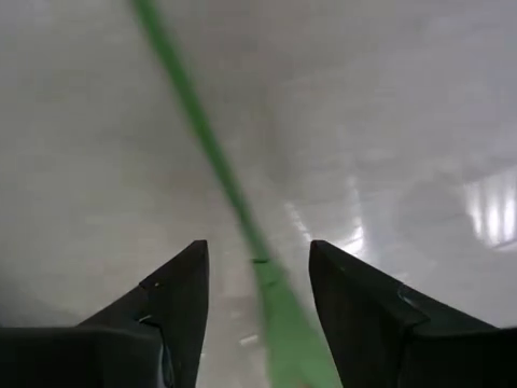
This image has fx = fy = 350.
hand lined up w/ the green stem @ (201, 140) to within 2 cm? (Y/N) N
